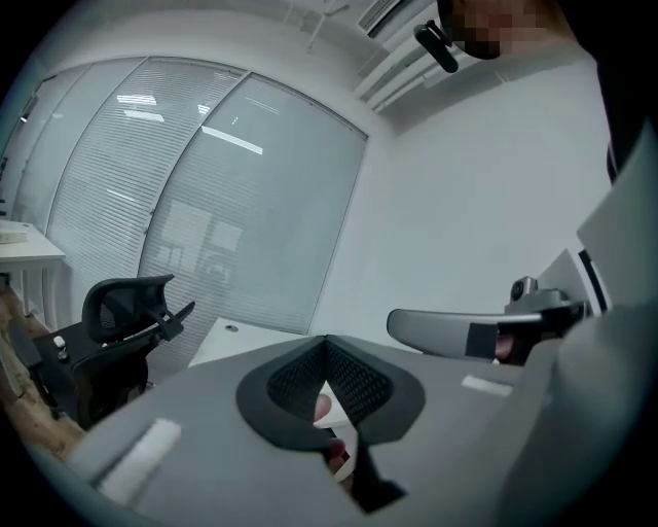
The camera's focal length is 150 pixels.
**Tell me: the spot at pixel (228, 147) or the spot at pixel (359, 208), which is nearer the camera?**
The spot at pixel (228, 147)

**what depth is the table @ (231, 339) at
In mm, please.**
588 millimeters

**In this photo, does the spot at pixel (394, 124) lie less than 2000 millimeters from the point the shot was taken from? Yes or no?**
Yes

